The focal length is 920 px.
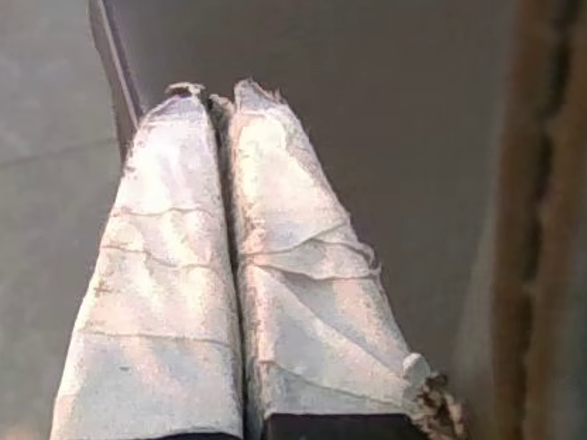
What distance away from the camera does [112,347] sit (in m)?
0.089

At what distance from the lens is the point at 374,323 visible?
9.4cm

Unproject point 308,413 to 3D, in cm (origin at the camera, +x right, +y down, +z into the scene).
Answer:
(0.1, 1.7, 8.5)

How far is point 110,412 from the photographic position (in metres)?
0.083

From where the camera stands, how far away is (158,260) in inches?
3.92

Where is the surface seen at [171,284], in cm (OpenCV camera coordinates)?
(-1.3, 0.7, 9.7)

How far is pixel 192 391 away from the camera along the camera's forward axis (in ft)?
0.281

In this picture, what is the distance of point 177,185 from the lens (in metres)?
0.110

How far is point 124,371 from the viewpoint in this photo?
8.7 centimetres

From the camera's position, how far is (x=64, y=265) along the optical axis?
106.1cm

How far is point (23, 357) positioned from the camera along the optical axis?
3.169 feet

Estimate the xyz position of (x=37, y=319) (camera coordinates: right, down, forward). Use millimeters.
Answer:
(-289, 113, 1004)
